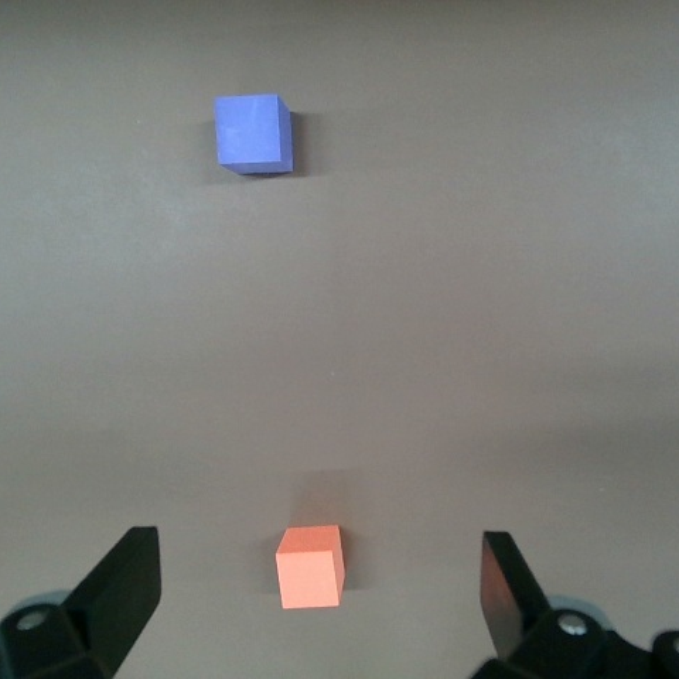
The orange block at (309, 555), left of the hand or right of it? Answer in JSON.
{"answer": "left"}
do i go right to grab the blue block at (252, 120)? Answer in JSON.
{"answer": false}
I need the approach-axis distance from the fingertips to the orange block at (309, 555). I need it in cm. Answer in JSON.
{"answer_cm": 38.2}
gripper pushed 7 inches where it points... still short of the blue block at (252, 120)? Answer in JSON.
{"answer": true}
